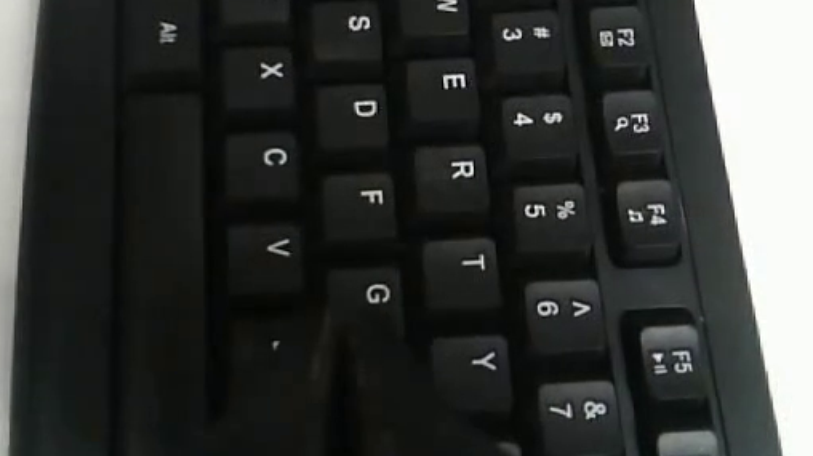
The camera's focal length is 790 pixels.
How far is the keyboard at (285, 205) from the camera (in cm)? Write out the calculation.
True span ≈ 14.1 cm
Edges: (24, 198), (731, 218)
Span in pixels = √((731 − 24)² + (218 − 198)²) = 707 px
Depth = focal length × true span ÷ span in pixels = 790 × 14.1 ÷ 707 = 15.8 cm
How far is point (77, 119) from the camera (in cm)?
16.2
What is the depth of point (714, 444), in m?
0.14
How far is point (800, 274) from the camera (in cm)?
17.4
